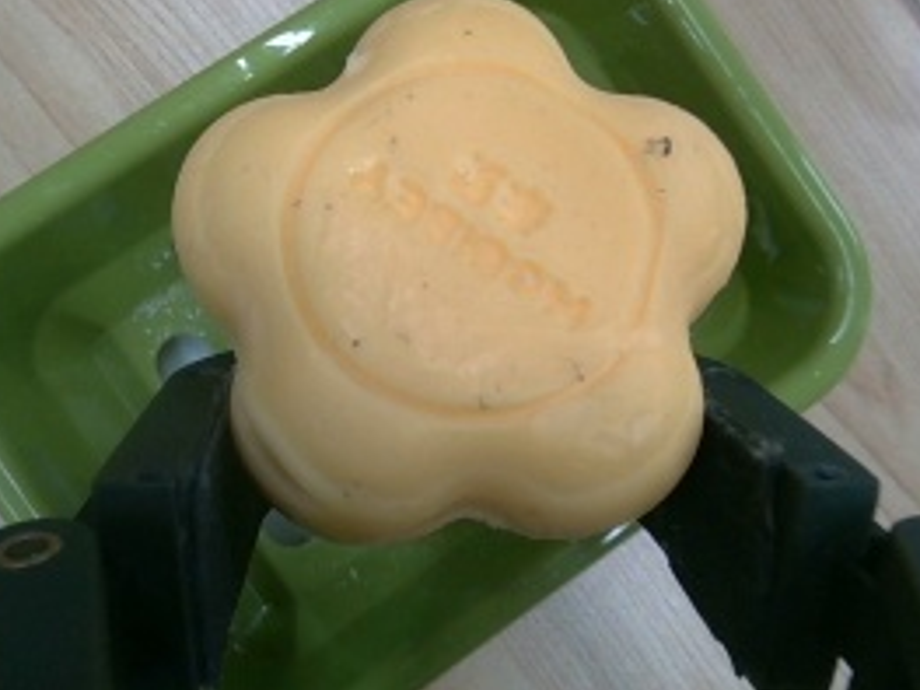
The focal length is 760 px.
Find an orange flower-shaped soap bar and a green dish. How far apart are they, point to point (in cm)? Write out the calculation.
Orange flower-shaped soap bar: at (456, 218), depth: about 6.4 cm
Green dish: at (50, 299), depth: about 11.8 cm
Gap in the image plane: about 6.0 cm
Depth gap = 11.8 - 6.4 = 5.4 cm
Total distance = sqrt(gap in the image plane^2 + depth gap^2) = sqrt(6.0^2 + 5.4^2) = 8.1 cm
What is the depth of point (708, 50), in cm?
10.8
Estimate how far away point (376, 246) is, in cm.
6.3
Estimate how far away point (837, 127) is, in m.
0.15
